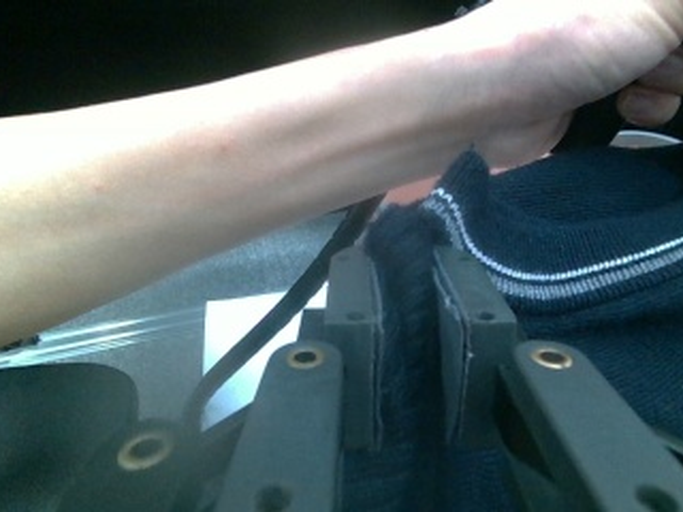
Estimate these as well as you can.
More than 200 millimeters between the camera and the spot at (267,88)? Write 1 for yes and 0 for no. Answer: 0
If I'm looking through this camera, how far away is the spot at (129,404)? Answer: 261 millimeters.
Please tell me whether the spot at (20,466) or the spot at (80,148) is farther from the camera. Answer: The spot at (20,466) is the more distant one.
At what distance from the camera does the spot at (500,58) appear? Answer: 138 millimeters or so.
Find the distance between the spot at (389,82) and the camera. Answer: It's about 139 millimeters away.
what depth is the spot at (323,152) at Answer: Roughly 145 millimeters.
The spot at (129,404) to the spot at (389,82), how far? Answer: Looks like 225 millimeters.
